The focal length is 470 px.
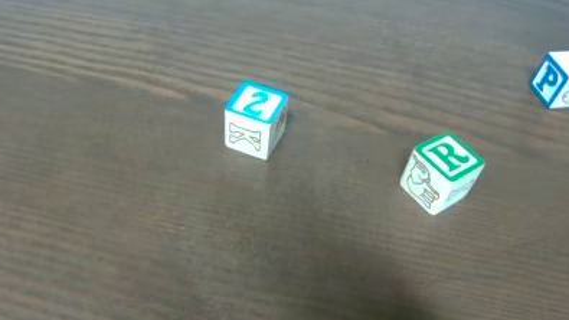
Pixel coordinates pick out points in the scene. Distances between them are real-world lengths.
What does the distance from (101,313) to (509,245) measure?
0.707 ft

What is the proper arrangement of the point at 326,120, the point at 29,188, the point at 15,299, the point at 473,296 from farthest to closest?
the point at 326,120
the point at 29,188
the point at 473,296
the point at 15,299

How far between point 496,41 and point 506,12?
5.5 cm

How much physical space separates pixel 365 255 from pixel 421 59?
190 millimetres

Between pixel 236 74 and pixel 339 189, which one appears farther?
pixel 236 74

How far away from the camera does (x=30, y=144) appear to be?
277mm

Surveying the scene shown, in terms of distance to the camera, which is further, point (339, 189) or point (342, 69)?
point (342, 69)

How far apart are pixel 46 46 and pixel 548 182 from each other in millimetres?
354

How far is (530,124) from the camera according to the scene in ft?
1.077

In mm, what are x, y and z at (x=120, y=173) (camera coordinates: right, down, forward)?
(-94, 8, 267)

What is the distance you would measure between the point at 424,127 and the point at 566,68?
0.355 ft

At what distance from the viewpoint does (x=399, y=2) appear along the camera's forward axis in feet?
1.393

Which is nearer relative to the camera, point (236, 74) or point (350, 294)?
point (350, 294)

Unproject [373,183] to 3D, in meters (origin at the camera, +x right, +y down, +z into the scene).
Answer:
(0.053, 0.014, 0.279)

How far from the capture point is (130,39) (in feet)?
1.162

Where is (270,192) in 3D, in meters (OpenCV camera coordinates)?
(-0.008, 0.019, 0.268)

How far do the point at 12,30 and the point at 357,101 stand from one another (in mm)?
260

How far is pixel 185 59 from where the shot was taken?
34.3cm

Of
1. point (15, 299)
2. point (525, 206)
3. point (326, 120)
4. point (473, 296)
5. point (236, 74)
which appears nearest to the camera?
point (15, 299)

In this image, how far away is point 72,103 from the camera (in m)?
0.304

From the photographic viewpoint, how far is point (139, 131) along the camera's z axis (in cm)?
29.1

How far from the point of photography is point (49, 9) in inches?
14.60

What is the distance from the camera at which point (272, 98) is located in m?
0.271
